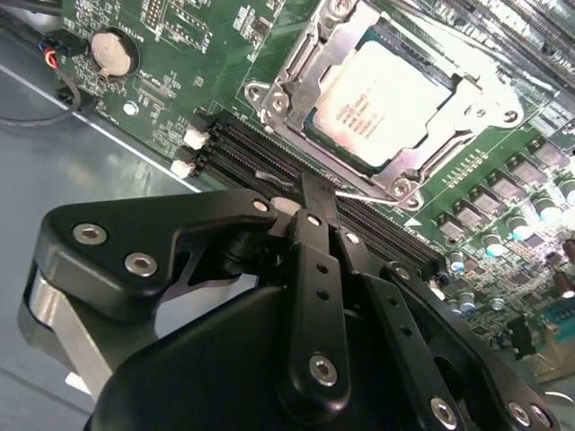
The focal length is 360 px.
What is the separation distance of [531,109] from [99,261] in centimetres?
16.3

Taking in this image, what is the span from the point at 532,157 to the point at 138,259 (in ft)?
0.53

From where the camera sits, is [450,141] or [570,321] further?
[570,321]

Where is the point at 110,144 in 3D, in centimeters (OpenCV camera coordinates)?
(-9.4, -3.7, 19.0)

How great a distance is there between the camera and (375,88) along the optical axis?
0.14 meters

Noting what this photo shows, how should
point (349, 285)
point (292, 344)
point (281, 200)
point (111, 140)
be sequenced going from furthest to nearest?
point (111, 140)
point (281, 200)
point (349, 285)
point (292, 344)

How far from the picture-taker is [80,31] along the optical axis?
171mm

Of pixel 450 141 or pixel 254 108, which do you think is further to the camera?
pixel 254 108

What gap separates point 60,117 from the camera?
172 mm

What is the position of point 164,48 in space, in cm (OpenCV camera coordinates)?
(-5.7, -7.7, 16.5)

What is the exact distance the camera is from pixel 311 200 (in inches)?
5.52

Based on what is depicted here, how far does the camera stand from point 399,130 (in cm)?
15.3

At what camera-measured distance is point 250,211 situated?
110 mm

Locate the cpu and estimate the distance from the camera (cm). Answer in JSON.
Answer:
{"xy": [381, 99], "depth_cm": 14.7}

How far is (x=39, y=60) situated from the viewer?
19.8 cm

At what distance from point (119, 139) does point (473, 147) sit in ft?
0.59

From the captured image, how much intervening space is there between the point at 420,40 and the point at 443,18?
0.01 meters

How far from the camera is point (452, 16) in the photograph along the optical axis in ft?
0.42
